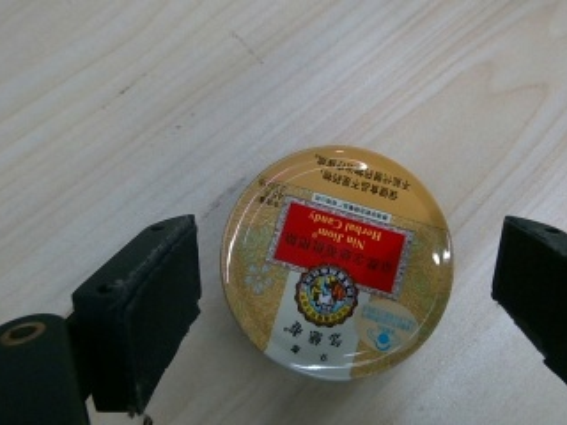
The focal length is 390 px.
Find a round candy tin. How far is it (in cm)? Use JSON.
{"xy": [337, 248], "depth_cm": 11.4}
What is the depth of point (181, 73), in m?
0.149
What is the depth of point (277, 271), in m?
0.113
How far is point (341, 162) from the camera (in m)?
0.119
